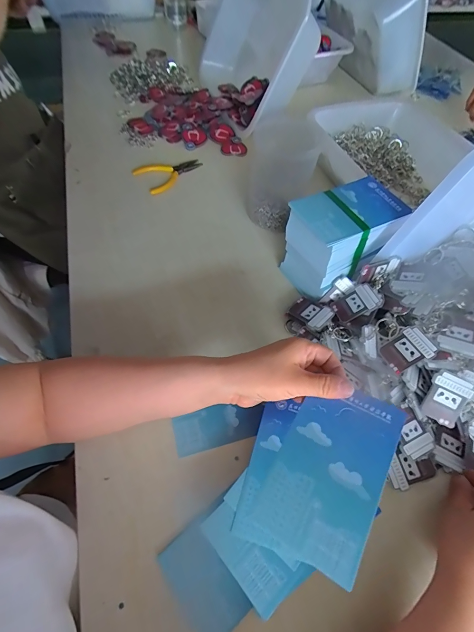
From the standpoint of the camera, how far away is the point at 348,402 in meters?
0.277

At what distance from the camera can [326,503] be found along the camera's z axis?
235 mm

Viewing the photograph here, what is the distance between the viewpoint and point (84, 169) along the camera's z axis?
1.780 ft

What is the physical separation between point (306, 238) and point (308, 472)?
272 millimetres

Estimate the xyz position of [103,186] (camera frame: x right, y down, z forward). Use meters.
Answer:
(-0.228, -0.221, 0.536)

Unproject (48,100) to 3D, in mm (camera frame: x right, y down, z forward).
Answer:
(-1126, -1285, 1873)

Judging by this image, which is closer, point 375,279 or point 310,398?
point 310,398

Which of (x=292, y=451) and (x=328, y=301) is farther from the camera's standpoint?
(x=328, y=301)

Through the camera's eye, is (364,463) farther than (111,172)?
No

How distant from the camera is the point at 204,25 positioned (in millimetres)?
892

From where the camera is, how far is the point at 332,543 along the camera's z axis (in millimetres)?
221

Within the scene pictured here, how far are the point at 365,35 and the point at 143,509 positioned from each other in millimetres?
1018

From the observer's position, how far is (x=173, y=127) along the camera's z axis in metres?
0.632

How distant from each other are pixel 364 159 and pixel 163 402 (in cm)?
58.0

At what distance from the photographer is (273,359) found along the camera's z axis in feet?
0.903

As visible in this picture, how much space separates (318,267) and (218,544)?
310 millimetres

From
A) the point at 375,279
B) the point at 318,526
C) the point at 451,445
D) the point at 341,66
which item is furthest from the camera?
the point at 341,66

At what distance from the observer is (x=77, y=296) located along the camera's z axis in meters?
0.409

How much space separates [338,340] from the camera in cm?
39.1

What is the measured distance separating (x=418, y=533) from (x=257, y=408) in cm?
19.3

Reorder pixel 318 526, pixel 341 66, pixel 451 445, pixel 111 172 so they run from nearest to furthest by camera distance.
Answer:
pixel 318 526, pixel 451 445, pixel 111 172, pixel 341 66

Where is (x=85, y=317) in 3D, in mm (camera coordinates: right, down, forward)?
(-204, 2, 423)

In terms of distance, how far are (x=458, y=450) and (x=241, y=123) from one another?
26.34 inches
